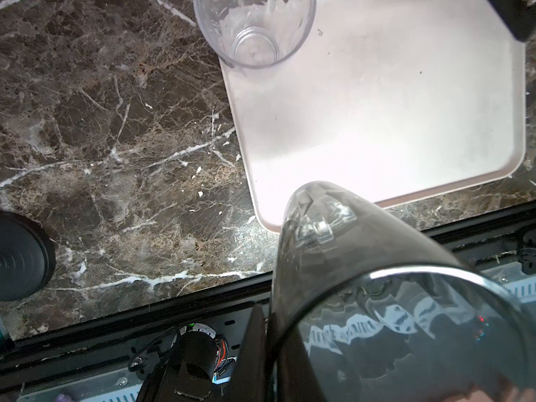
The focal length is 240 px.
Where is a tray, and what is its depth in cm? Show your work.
Location: (390, 112)
Opposite edges: (235, 124), (524, 56)
Apparent span = sqrt((524 - 235)^2 + (124 - 56)^2) = 297 px
Actual span ≈ 39.5 cm
Depth = focal length * actual span / apparent span = 240 * 39.5 / 297 = 31.9 cm
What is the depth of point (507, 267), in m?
0.373
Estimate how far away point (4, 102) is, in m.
0.292
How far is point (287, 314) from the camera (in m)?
0.075
